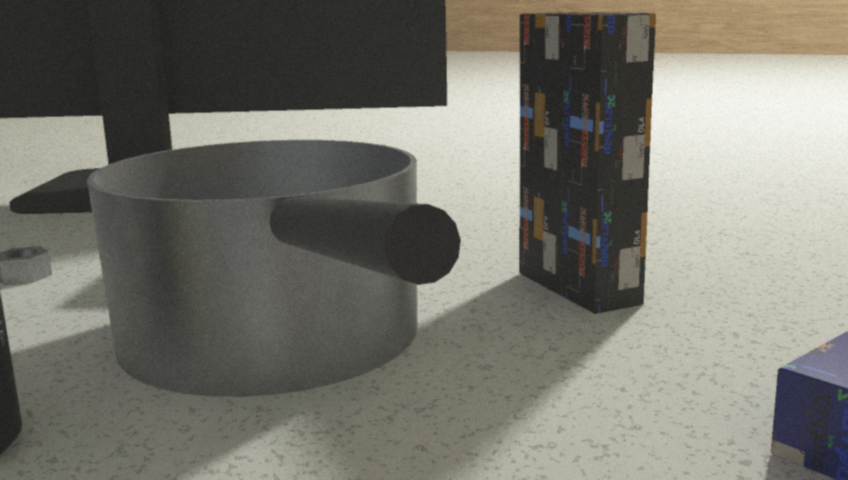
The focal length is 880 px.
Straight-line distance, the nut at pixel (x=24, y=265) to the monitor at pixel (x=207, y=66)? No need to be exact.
12 inches.
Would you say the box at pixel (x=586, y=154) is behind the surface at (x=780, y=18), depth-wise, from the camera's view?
Nope.
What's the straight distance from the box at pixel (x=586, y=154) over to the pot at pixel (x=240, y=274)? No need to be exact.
8 inches.
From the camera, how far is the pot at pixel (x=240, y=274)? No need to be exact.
16 inches.
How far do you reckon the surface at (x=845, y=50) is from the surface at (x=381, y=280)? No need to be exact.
88 inches.
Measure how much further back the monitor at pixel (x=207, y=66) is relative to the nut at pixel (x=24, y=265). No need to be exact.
10 inches.
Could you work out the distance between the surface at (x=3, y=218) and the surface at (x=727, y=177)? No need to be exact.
27 inches.
